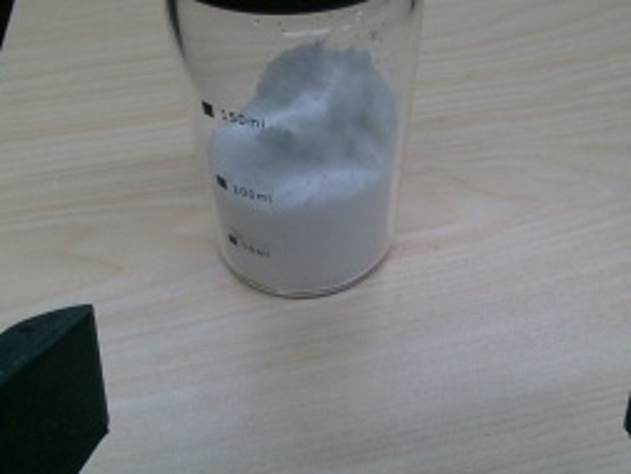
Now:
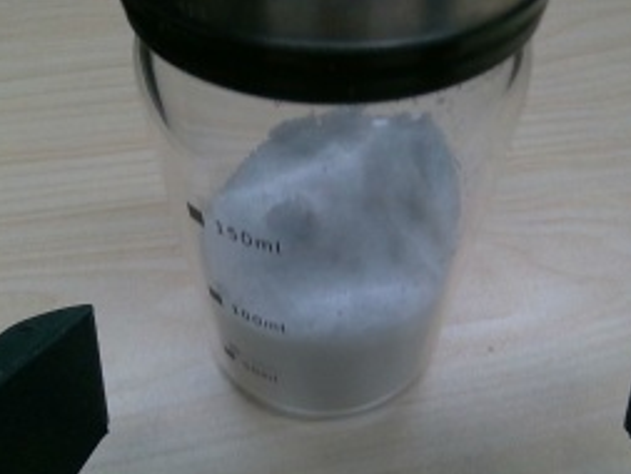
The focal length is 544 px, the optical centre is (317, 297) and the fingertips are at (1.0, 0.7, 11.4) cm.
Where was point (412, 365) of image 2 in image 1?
[371, 250]
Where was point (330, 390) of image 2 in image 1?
[308, 261]
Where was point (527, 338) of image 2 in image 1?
[467, 237]
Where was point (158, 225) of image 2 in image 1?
[174, 173]
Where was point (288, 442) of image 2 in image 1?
[279, 315]
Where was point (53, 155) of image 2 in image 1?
[83, 129]
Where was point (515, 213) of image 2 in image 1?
[456, 153]
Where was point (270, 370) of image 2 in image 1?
[263, 247]
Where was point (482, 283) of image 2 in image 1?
[430, 202]
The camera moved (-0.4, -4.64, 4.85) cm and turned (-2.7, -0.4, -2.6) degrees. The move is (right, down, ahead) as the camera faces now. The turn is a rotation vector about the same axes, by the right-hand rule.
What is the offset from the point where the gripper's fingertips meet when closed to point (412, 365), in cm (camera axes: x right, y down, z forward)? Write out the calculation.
In image 1: (371, 250)
Lens distortion: small
Without the rotation = (371, 250) rotated by (2.7, 0.4, 2.6) degrees = (378, 227)
Parallax in y = 227 - 365 = -138 px
Pixels from centre = 227 - 297 = -70 px
Depth = (focal length · move down - pixels from centre · move ahead) / parallax = (544 · (-4.64) - (-70) · 4.85) / (-138) = (-2524.16 - (-339.5)) / (-138) = -2184.66 / (-138) = 15.8 cm
Right of the camera = (x - centre x) · depth / focal length = (412 - 317) · 15.8 / 544 = 2.8 cm
Down from the camera = (y - centre y) · depth / focal length = (365 - 297) · 15.8 / 544 = 2.0 cm
From the fingertips = (right, down, depth) - fingertips = (2.8, 2.0, 15.8) - (1.0, 0.7, 11.4) = (1.8, 1.3, 4.4) cm
Between the fingers? no
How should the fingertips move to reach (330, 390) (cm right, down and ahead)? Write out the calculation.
In image 1: (308, 261)
Lens distortion: small
Without the rotation = (308, 261) rotated by (2.7, 0.4, 2.6) degrees = (314, 235)
Parallax in y = 235 - 390 = -155 px
Pixels from centre = 235 - 297 = -62 px
Depth = (focal length · move down - pixels from centre · move ahead) / parallax = (544 · (-4.64) - (-62) · 4.85) / (-155) = (-2524.16 - (-300.7)) / (-155) = -2223.46 / (-155) = 14.3 cm
Right of the camera = (x - centre x) · depth / focal length = (330 - 317) · 14.3 / 544 = 0.3 cm
Down from the camera = (y - centre y) · depth / focal length = (390 - 297) · 14.3 / 544 = 2.4 cm
From the fingertips = (right, down, depth) - fingertips = (0.3, 2.4, 14.3) - (1.0, 0.7, 11.4) = (-0.7, 1.7, 2.9) cm
Between the fingers? no
